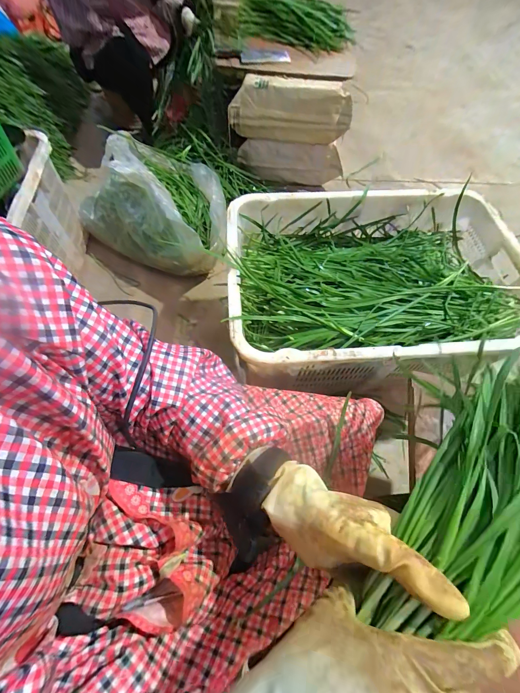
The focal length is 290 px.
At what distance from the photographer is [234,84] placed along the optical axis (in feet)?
4.254

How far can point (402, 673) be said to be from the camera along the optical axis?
16.6 cm

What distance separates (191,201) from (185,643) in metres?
1.137

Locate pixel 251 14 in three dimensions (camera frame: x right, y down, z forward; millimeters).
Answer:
(-38, -1553, 1377)

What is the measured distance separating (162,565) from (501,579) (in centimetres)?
27.8

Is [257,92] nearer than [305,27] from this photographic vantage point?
Yes

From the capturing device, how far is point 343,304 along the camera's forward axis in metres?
0.663

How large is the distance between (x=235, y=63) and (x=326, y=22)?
0.554 m

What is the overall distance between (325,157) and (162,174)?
0.692 m

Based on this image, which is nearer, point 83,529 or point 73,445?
point 83,529

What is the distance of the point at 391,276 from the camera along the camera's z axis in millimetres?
767

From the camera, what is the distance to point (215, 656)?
29.8 centimetres

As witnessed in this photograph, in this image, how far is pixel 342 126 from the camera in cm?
111.4

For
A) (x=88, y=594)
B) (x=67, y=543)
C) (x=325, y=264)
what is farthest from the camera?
(x=325, y=264)

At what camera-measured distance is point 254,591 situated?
1.159ft

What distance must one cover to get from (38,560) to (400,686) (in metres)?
0.214

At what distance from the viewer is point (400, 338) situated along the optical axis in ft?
2.116

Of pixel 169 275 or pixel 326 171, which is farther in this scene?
pixel 326 171

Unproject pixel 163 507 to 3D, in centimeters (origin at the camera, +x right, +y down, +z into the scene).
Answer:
(-10.5, 17.5, 32.0)

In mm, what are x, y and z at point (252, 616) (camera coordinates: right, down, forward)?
(-9, 313, 341)

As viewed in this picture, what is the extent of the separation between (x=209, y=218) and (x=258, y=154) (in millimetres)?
519

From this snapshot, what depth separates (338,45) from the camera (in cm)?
132.8

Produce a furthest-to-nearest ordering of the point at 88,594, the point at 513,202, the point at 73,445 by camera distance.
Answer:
1. the point at 513,202
2. the point at 88,594
3. the point at 73,445
